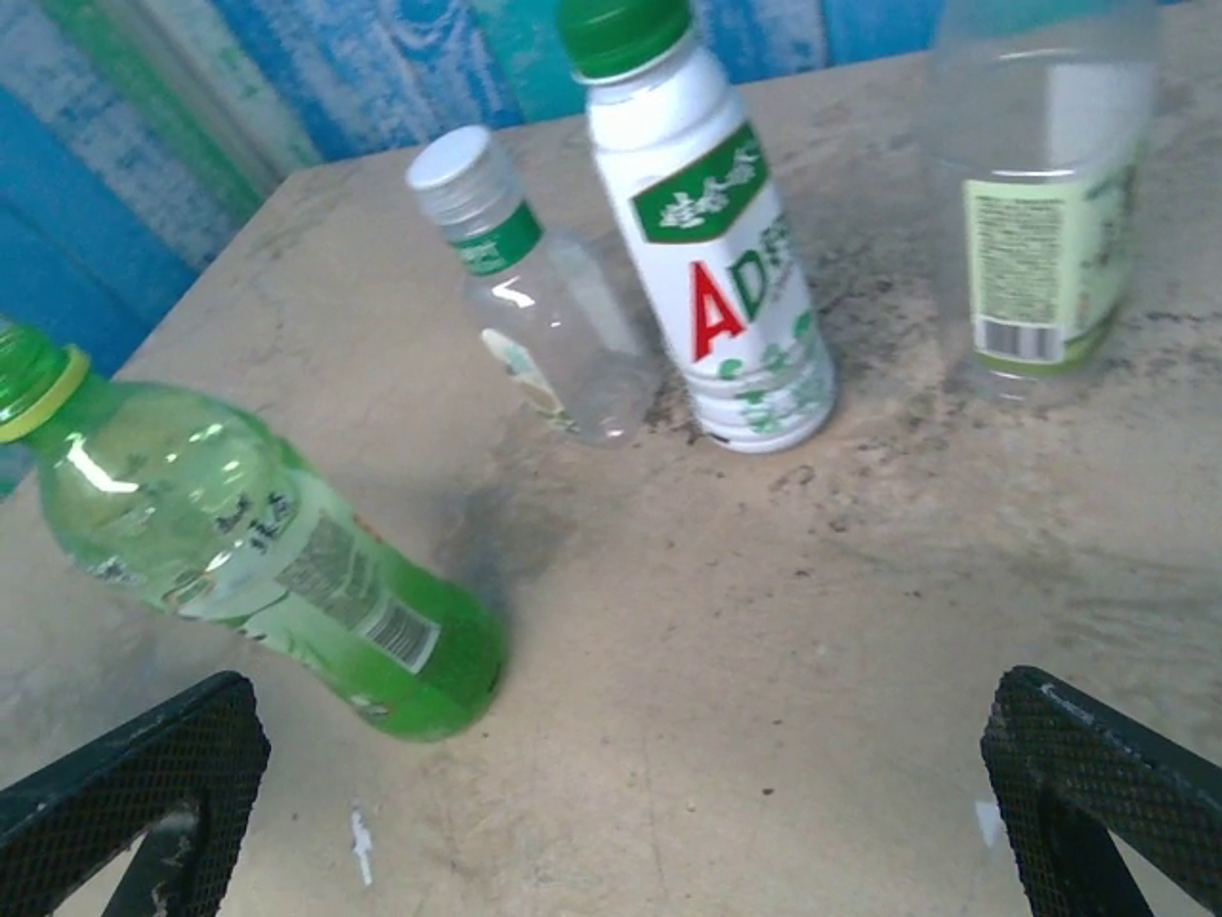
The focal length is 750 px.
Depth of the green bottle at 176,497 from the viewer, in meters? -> Depth: 0.212 m.
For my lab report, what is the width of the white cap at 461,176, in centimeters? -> Close to 3.9 cm.
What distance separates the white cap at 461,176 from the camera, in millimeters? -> The camera is 286 mm from the white cap at 461,176.
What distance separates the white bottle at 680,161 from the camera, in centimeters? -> 24.0 cm from the camera.
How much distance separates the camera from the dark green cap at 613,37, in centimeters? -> It's 21.8 cm away.
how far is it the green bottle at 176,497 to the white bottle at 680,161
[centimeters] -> It comes to 18.3 cm.
